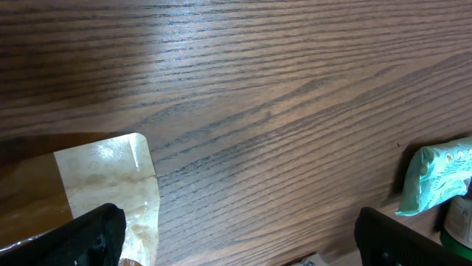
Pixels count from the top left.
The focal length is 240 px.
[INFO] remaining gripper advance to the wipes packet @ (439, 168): 12 centimeters
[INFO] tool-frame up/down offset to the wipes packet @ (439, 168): 6 centimeters down
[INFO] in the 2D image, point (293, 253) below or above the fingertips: below
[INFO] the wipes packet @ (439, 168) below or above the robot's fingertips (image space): above
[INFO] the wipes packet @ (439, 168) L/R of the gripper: right
